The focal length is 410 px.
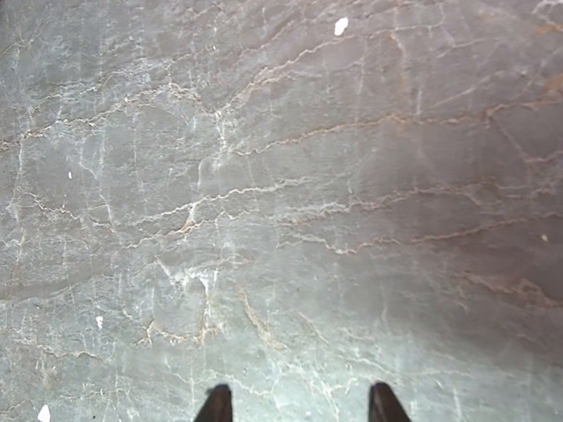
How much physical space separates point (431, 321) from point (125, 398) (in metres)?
0.15

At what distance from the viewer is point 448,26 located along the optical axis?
0.16m

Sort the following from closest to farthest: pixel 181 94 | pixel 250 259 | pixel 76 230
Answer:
pixel 250 259
pixel 181 94
pixel 76 230

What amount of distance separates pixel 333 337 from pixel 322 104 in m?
0.09

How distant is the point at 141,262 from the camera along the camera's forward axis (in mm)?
212

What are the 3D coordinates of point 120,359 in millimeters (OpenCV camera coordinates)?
(-80, 69, 213)

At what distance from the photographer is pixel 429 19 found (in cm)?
15.9

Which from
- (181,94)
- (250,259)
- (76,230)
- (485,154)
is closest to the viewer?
(485,154)

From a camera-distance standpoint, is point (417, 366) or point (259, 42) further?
point (259, 42)

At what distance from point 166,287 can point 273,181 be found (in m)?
0.07

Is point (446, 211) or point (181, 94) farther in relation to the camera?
point (181, 94)

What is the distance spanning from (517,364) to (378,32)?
0.13 m

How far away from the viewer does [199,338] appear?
194 mm

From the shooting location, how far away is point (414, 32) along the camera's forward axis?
0.528ft

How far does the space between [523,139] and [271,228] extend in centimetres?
10.4

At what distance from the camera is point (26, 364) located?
0.24 metres

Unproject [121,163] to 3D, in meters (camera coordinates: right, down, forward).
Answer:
(-0.086, -0.025, 0.224)

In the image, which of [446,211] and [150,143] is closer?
[446,211]

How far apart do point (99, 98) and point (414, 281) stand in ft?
0.64

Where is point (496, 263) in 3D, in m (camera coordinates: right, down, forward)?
(0.076, 0.017, 0.144)

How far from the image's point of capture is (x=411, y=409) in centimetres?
15.3

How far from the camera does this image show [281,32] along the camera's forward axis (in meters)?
0.19

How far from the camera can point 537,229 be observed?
13.9 cm
